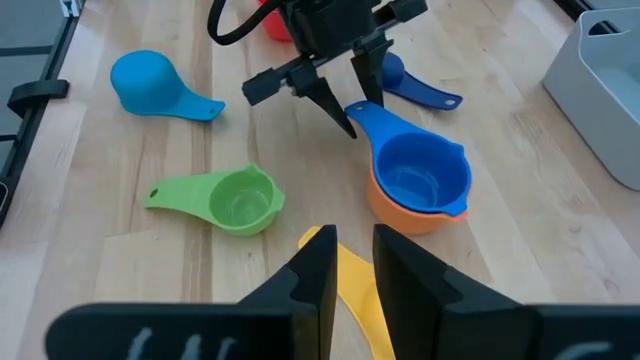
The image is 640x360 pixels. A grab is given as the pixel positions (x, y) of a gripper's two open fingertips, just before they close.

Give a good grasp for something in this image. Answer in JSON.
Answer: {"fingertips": [[194, 170], [209, 251]]}

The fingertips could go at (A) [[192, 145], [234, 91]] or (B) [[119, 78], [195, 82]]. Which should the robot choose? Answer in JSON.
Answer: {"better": "B", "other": "off_balance"}

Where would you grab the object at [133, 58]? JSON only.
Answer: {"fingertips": [[128, 116], [178, 67]]}

